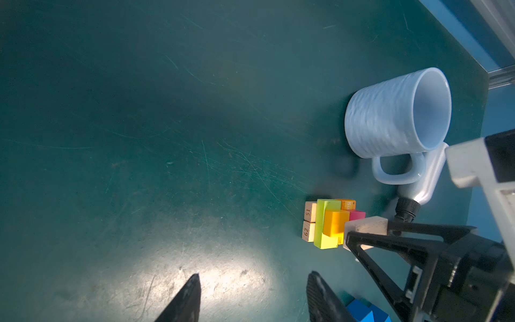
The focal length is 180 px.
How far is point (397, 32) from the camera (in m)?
0.31
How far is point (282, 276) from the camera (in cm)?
24.8
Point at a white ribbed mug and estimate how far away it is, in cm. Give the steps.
Location: (390, 117)
Edge pixels: (388, 80), (417, 180)
Apparent span = sqrt((417 - 388)**2 + (180 - 80)**2) = 104 px
Real span ~ 12.5 cm
Distance from the camera = focal length * real span / apparent span = 180 * 12.5 / 104 = 21.6 cm
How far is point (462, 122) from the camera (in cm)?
42.3
